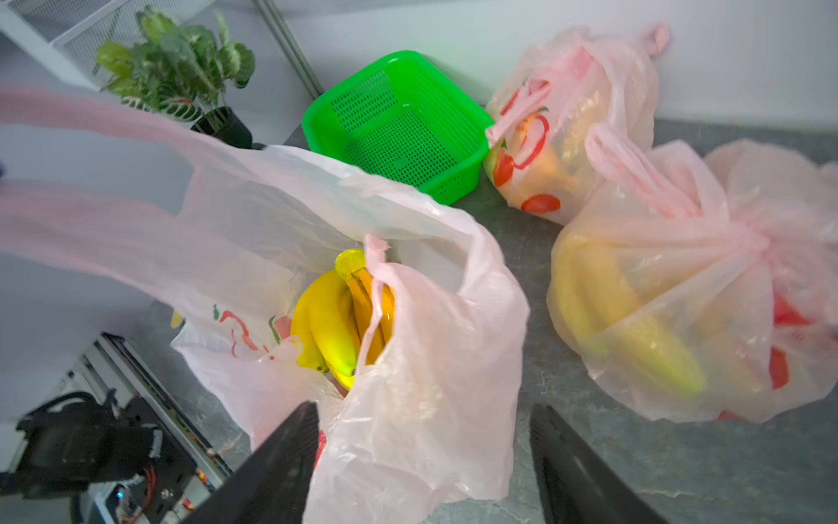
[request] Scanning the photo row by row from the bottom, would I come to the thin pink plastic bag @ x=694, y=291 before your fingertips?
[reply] no
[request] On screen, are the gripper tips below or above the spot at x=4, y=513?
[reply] above
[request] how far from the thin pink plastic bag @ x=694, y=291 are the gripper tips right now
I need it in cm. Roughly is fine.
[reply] 25
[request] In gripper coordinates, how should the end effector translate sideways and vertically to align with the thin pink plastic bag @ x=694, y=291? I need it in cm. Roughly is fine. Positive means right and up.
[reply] (21, -4)
